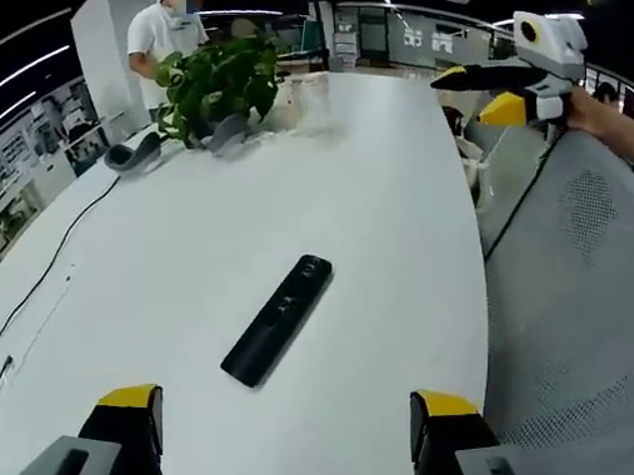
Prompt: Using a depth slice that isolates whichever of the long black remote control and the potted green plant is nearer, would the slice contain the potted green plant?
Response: no

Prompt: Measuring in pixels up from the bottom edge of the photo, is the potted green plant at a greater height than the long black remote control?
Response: yes

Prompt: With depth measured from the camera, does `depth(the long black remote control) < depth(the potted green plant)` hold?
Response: yes

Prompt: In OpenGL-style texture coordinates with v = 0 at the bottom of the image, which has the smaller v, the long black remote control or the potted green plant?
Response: the long black remote control

